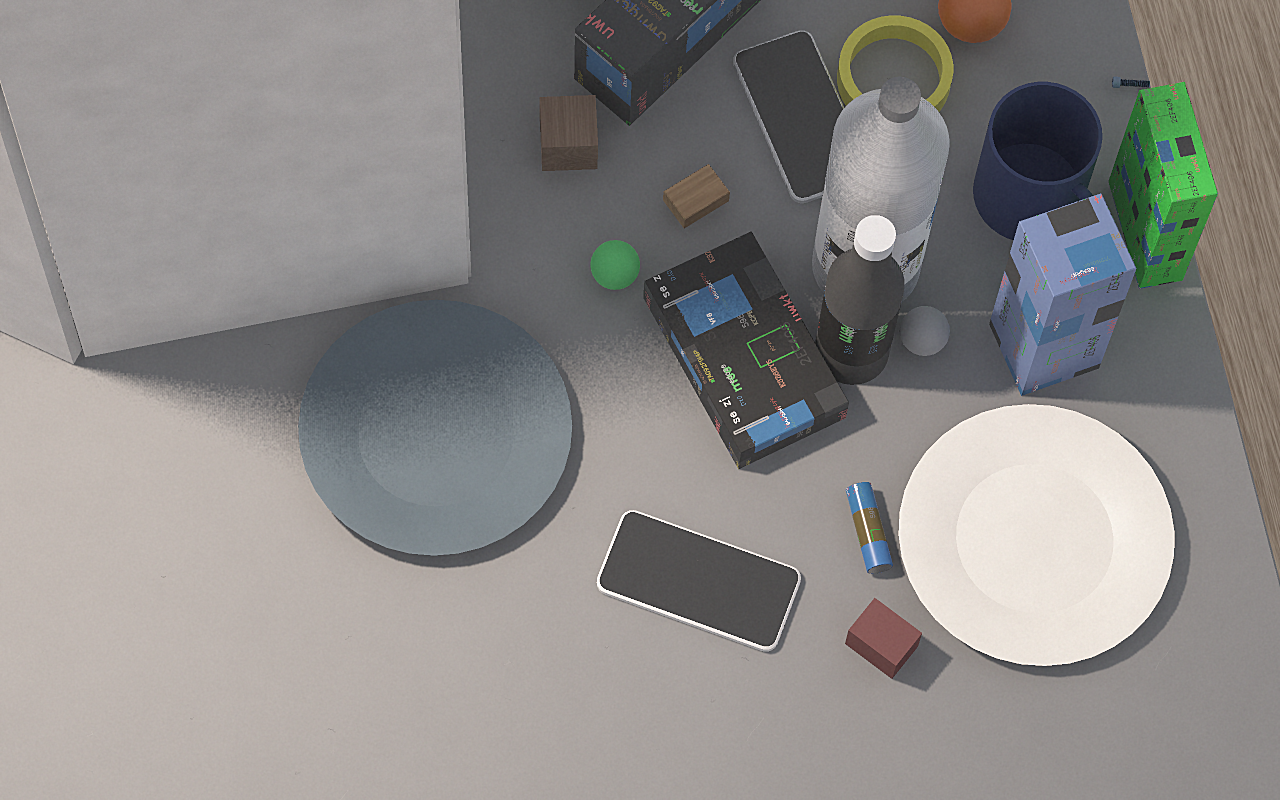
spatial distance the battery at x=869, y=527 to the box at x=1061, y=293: 0.8 feet
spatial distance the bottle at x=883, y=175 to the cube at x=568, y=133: 1.1 feet
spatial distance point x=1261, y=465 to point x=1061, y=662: 3.1 feet
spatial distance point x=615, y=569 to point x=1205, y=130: 4.1 feet
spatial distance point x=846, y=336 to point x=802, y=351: 0.2 feet
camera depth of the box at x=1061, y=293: 9.2 feet
